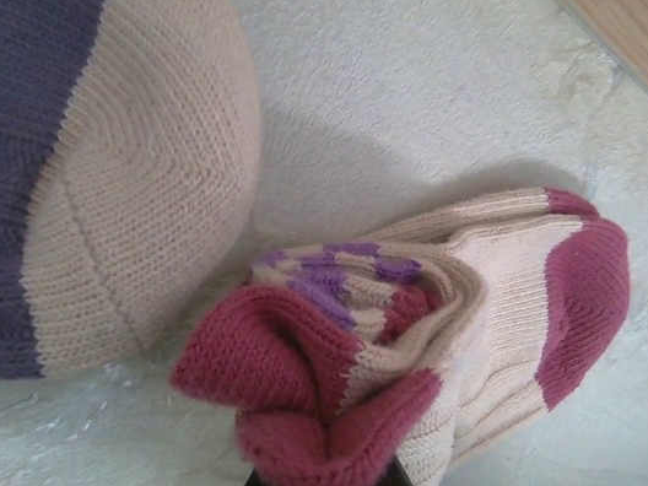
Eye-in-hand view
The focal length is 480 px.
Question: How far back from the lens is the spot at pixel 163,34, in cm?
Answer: approx. 7.4 cm

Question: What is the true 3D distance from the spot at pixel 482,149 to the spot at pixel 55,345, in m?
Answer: approx. 0.115 m

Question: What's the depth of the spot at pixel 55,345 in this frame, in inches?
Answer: approx. 3.0 in

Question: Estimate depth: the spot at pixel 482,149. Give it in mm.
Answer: approx. 136 mm

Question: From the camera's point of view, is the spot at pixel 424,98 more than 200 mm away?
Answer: nope

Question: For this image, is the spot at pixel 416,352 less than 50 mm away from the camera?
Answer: nope

